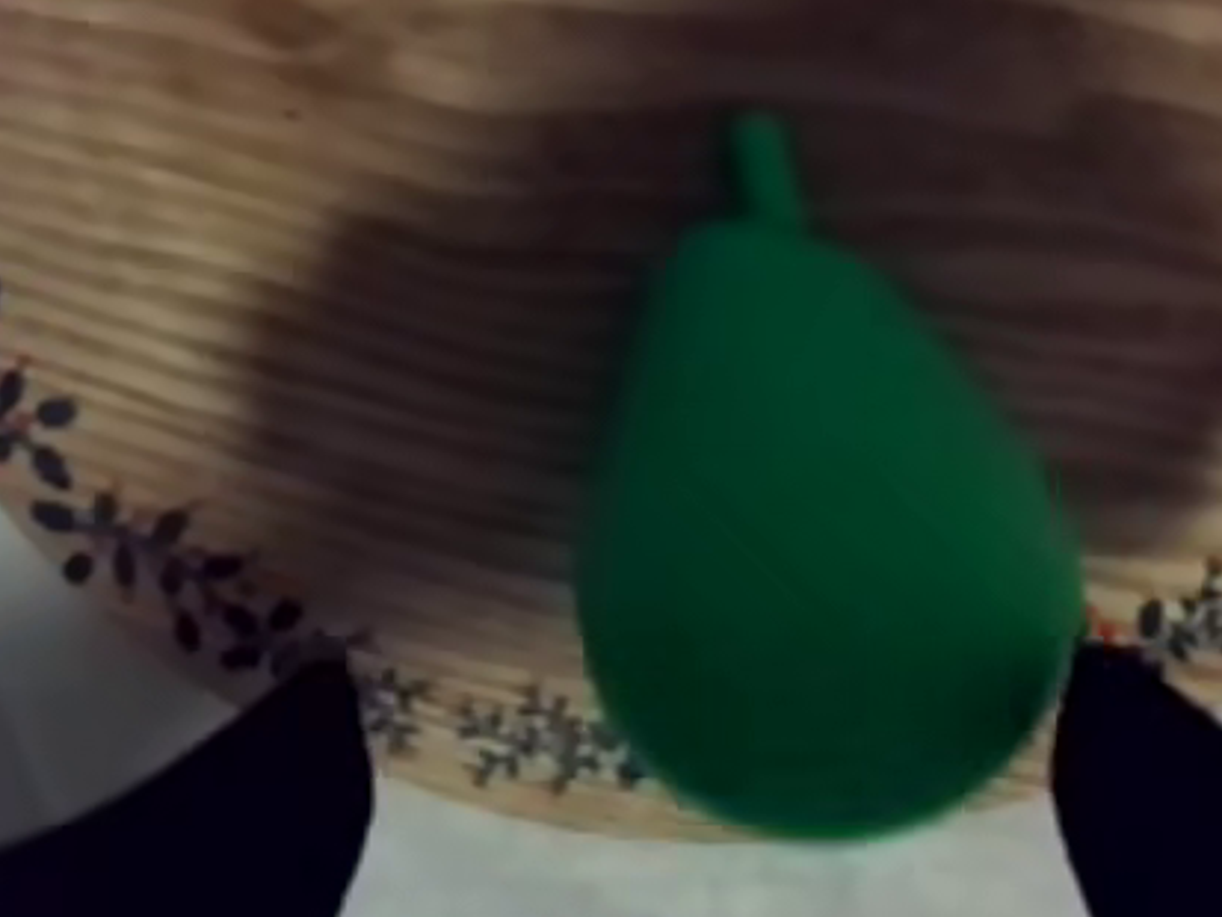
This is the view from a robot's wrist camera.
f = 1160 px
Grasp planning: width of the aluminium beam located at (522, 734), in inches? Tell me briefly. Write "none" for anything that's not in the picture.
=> none
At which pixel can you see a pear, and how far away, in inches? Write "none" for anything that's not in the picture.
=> (812, 530), 5.0in
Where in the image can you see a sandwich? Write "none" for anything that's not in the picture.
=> none
